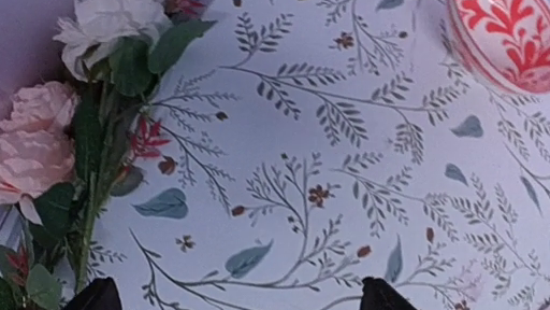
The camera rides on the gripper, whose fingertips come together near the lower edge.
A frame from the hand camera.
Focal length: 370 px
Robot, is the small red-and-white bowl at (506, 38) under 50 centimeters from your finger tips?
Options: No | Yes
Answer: Yes
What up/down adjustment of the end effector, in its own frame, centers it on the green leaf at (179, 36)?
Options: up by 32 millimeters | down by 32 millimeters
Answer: up by 32 millimeters
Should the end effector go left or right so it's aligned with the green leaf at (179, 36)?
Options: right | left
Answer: left
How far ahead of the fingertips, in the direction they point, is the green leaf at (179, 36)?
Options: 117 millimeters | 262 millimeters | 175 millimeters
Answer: 175 millimeters
